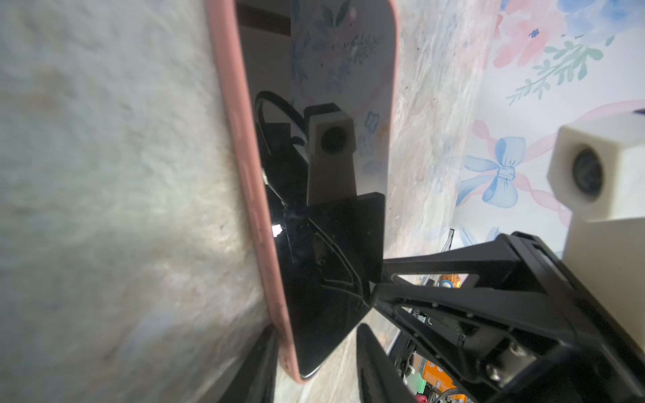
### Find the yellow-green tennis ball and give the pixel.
not in this picture

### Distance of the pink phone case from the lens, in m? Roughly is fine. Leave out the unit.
0.07

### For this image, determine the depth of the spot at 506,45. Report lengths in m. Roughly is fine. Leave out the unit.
0.44

